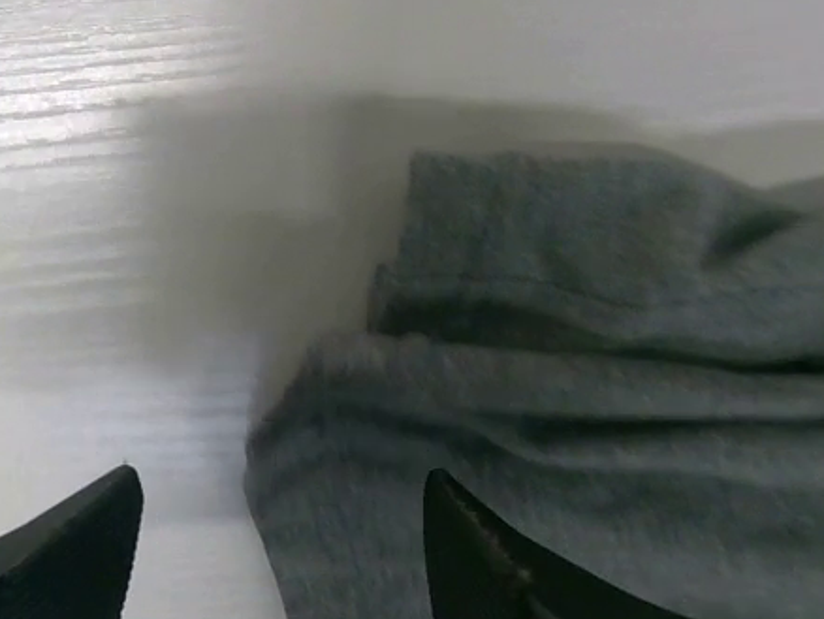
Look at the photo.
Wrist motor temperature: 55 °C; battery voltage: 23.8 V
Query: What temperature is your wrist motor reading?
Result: My wrist motor is reading 55 °C.
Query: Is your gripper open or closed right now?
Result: It is open.
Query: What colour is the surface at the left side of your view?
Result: The surface is whitish grey.
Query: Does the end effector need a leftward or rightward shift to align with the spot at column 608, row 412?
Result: Right.
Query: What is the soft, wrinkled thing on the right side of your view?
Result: A piece of fabric or clothing.
